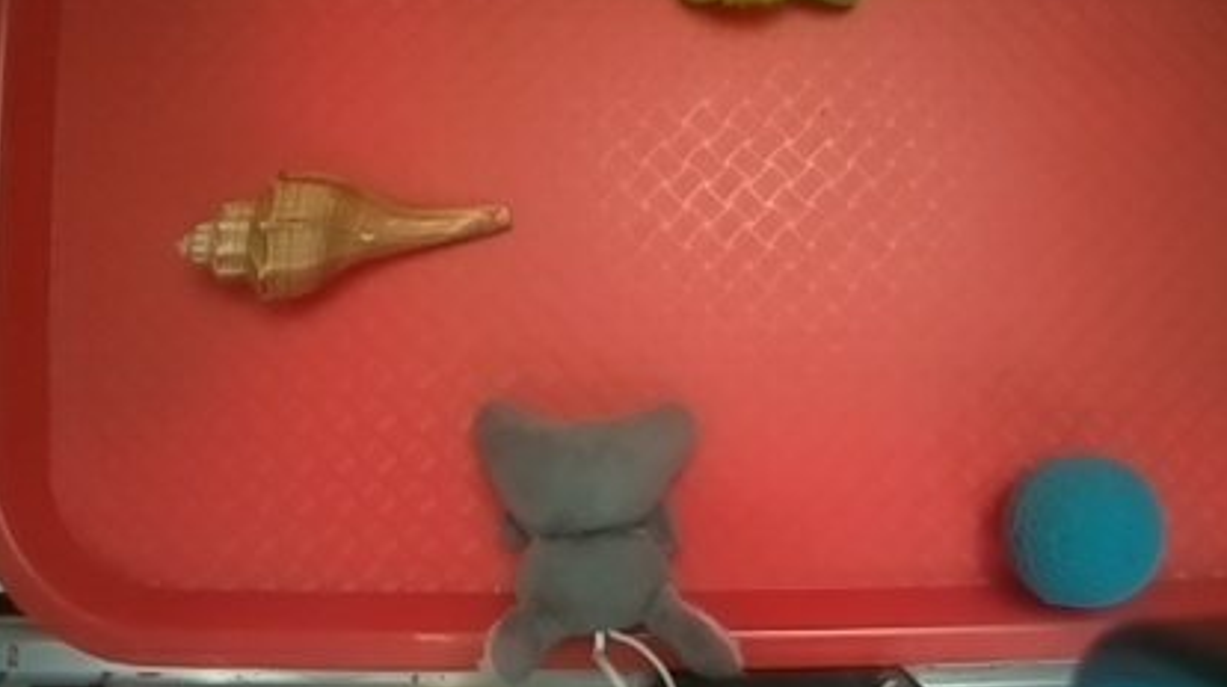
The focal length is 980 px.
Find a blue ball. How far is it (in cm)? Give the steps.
Position in the image: (1089, 531)
Opposite edges: (1006, 531), (1166, 531)
Apparent size = 1166 - 1006 = 160 px
True size ≈ 3.9 cm
Distance = focal length · true size / apparent size = 980 · 3.9 / 160 = 23.9 cm
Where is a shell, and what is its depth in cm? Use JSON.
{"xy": [333, 232], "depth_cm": 24.9}
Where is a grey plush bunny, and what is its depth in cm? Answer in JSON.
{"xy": [591, 531], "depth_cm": 24.4}
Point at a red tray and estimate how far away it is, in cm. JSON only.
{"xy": [1109, 10], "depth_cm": 26.5}
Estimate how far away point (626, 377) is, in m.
0.262
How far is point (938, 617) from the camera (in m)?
0.252
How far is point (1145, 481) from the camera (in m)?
0.260
